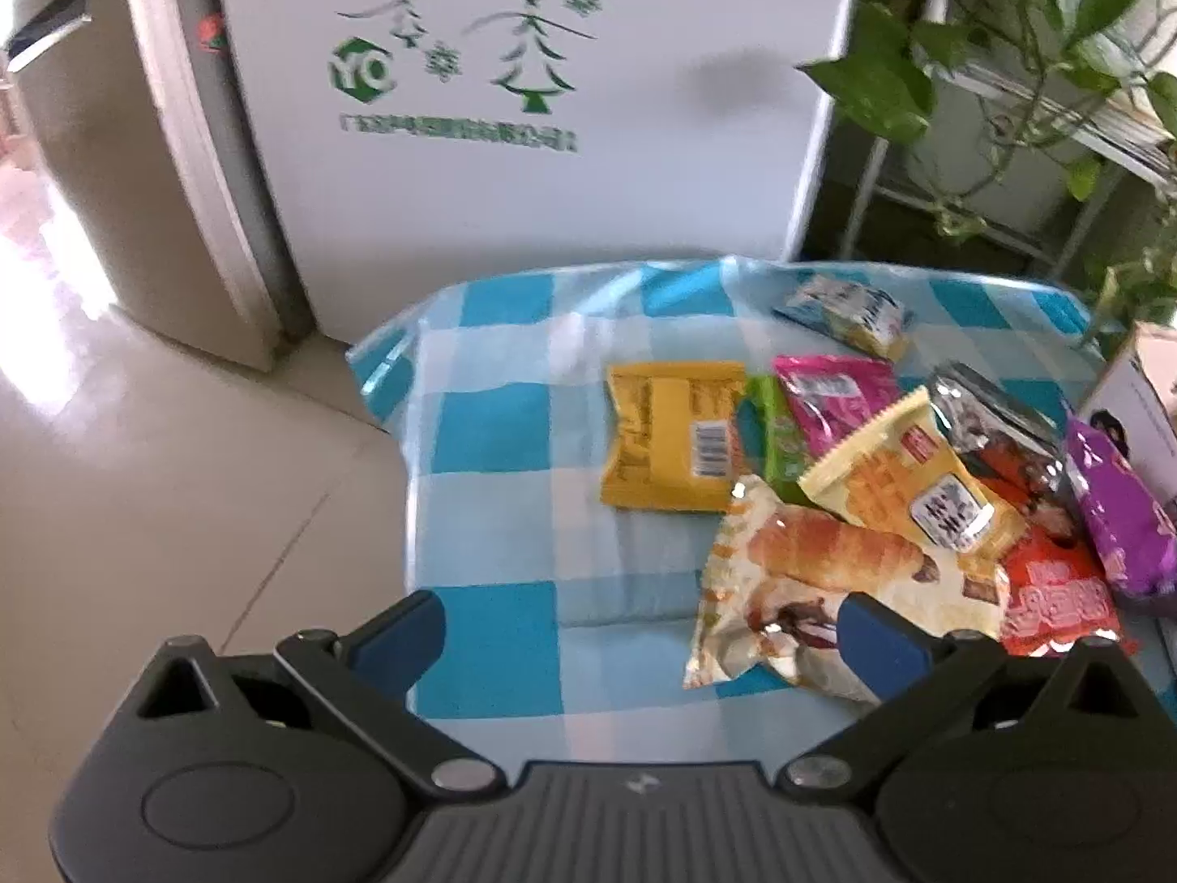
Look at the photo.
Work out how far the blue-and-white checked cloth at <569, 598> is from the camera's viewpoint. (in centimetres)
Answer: 23.2 centimetres
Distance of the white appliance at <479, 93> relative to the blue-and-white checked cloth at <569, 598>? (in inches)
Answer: 13.5 inches
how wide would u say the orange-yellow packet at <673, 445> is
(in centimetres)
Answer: 5.1 centimetres
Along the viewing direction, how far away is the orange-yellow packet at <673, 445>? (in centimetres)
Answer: 26.4 centimetres
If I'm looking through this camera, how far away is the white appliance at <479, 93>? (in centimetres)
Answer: 35.8 centimetres
